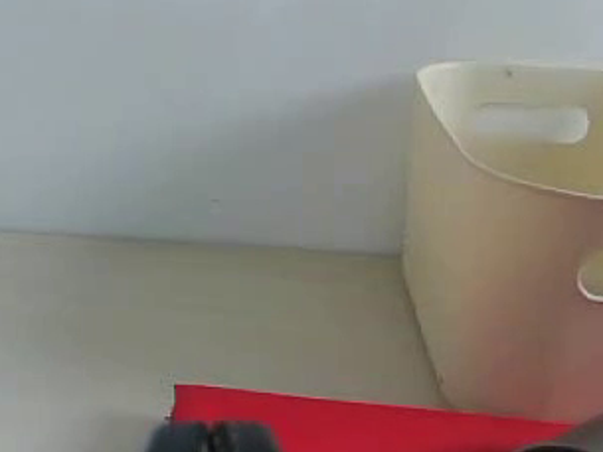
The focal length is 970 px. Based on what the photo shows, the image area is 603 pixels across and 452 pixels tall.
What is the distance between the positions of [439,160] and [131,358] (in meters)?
0.204

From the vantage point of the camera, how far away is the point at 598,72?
2.130 ft

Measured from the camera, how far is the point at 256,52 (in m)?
0.631

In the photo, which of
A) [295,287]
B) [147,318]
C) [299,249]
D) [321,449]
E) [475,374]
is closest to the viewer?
[321,449]

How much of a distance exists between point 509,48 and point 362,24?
95mm

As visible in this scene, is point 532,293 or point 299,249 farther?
point 299,249

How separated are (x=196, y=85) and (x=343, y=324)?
18.5cm

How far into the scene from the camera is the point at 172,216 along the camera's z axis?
2.234 ft

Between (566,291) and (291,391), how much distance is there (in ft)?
0.506

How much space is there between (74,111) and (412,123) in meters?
0.227

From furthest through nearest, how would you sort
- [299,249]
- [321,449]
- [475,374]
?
[299,249] → [475,374] → [321,449]

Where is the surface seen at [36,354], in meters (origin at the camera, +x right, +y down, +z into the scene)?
(-0.148, 0.072, 0.534)

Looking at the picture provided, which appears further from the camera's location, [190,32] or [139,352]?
[190,32]

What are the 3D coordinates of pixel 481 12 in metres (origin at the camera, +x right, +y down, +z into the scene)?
(0.111, -0.134, 0.628)

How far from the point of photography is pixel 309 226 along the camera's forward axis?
68.9 centimetres

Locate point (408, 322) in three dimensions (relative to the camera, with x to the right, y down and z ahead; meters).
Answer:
(0.065, 0.060, 0.608)

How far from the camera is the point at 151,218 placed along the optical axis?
681 mm

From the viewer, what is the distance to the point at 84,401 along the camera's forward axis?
0.497 meters

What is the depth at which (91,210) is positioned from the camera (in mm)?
677

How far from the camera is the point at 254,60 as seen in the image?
63.4 centimetres

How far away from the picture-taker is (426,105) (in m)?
0.586

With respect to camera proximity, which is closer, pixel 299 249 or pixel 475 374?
pixel 475 374

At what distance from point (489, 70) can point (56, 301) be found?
0.314 m
